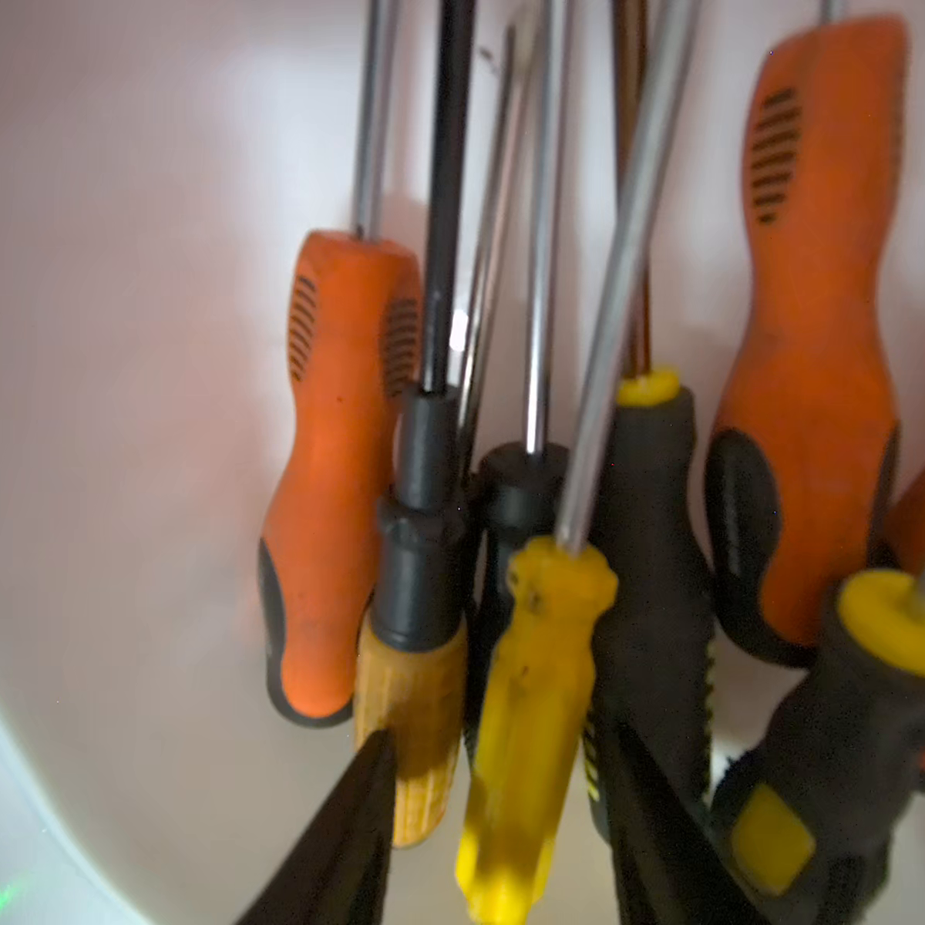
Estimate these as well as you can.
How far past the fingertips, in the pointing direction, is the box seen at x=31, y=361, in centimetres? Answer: 0.6cm
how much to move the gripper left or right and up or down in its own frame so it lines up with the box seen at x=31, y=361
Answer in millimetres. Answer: left 67mm and up 68mm
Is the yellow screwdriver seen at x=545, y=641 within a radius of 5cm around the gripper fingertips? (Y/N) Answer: Y
